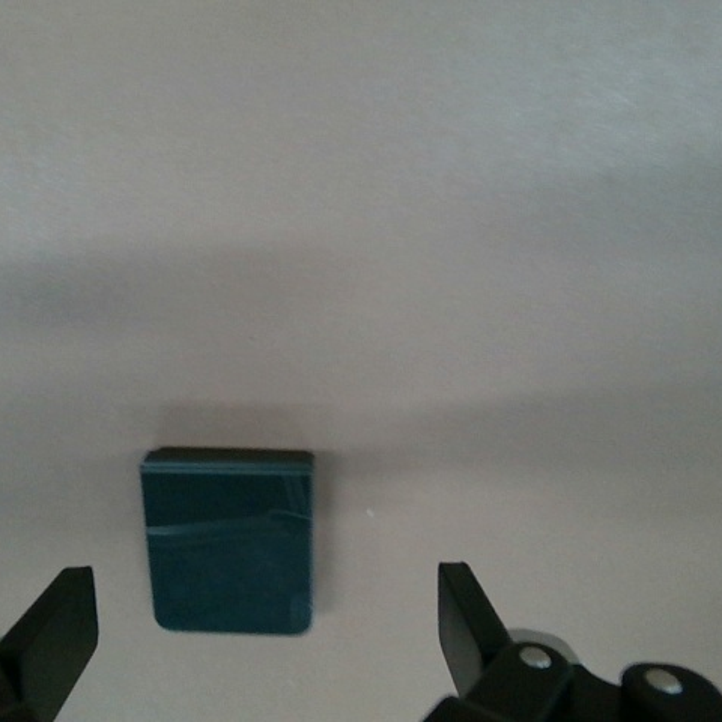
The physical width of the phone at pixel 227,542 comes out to 7 centimeters.
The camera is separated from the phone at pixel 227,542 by 24 centimeters.
